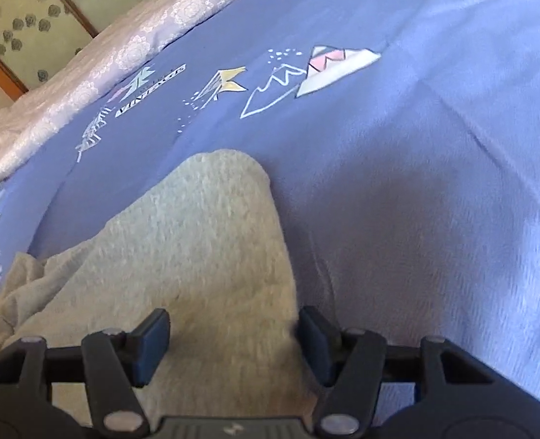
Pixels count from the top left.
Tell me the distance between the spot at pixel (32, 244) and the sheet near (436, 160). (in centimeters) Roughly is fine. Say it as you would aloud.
fifty-seven centimetres

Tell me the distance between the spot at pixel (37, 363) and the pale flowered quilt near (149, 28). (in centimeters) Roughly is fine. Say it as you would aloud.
one hundred centimetres

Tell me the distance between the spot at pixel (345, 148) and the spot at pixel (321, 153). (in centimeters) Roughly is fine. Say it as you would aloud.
two centimetres

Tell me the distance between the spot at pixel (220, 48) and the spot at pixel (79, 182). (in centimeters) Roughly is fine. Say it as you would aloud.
thirty-four centimetres

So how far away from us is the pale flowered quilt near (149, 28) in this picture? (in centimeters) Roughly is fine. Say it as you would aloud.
eighty-six centimetres

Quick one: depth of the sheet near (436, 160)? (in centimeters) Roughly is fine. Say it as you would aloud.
twenty centimetres

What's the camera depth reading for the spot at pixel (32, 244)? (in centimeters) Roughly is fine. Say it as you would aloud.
fifty centimetres

